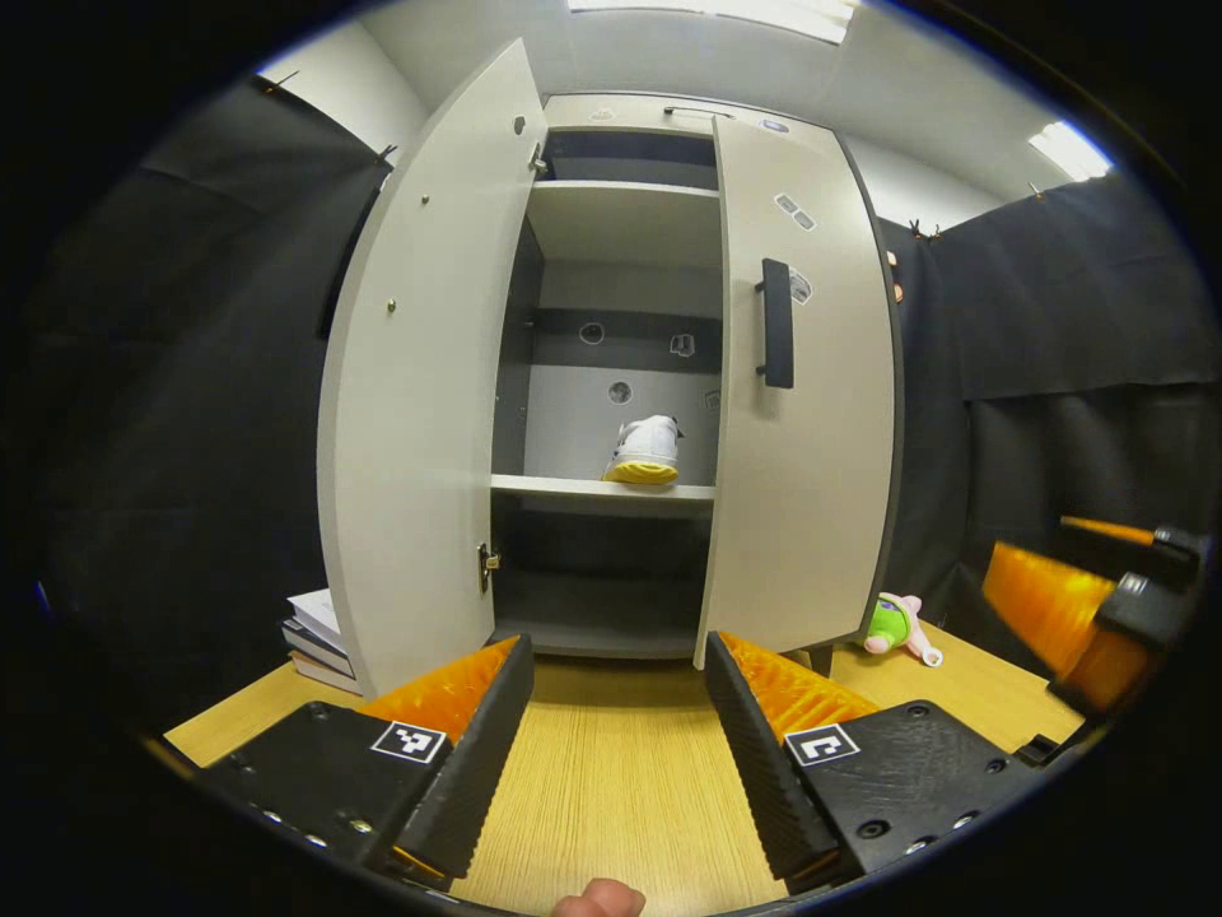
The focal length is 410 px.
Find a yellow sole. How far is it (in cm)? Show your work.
Pixel: (634, 473)
Opposite edges: (606, 472), (676, 472)
Size in the image = 676 - 606 = 70 px
Physical size ~ 7.9 cm
Distance from the camera = focal length * physical size / size in the image = 410 * 7.9 / 70 = 46.3 cm
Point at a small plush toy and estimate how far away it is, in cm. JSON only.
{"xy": [895, 625], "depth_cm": 52.5}
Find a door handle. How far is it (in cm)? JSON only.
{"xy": [775, 371], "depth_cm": 36.4}
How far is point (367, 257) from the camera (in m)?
0.188
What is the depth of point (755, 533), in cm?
38.9
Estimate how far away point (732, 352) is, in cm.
36.9
